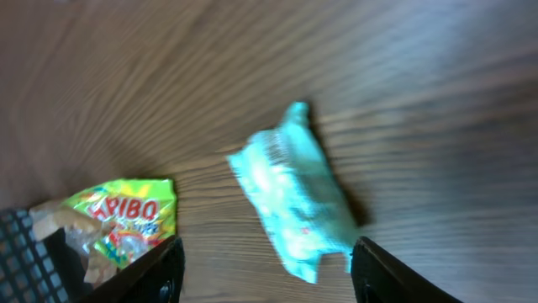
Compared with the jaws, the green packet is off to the left.
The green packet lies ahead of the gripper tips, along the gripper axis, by 191 mm.
